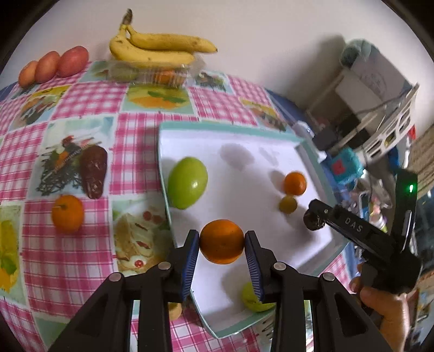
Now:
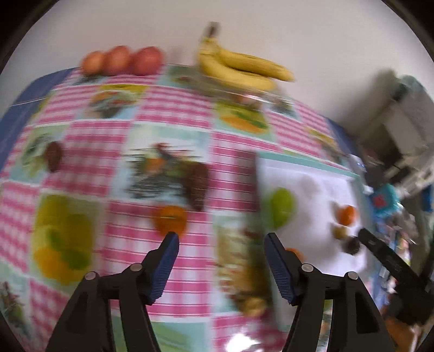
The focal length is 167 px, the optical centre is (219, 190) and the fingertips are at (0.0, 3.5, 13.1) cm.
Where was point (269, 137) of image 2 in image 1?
[187, 110]
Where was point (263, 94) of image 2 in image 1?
[180, 69]
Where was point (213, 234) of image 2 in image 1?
[111, 222]
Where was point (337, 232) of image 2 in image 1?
[282, 203]
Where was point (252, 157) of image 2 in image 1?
[158, 132]
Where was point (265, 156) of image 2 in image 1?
[170, 127]
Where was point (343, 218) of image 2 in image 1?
[290, 188]
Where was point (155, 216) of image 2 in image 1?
[52, 210]
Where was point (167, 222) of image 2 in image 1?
[55, 213]
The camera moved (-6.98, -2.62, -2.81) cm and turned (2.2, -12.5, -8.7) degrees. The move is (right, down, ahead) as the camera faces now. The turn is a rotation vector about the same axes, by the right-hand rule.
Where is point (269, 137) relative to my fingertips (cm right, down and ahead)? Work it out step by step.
In image 1: (187, 110)
Lens distortion: too large to triangulate
Depth ≈ 27.7 cm
Right of the camera ≈ 8.9 cm
Down from the camera ≈ -9.4 cm
From the fingertips = (right, down, depth) - fingertips = (8.9, -9.4, 27.7) - (0.0, 3.5, 13.1) = (8.9, -12.9, 14.6) cm
Would closing now pinch that exact spot? no
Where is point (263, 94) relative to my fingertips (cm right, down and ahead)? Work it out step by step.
In image 1: (180, 69)
Lens distortion: too large to triangulate
Depth ≈ 26.7 cm
Right of the camera ≈ 8.2 cm
Down from the camera ≈ -17.9 cm
From the fingertips = (right, down, depth) - fingertips = (8.2, -17.9, 26.7) - (0.0, 3.5, 13.1) = (8.2, -21.4, 13.6) cm
Would closing now pinch that exact spot? no
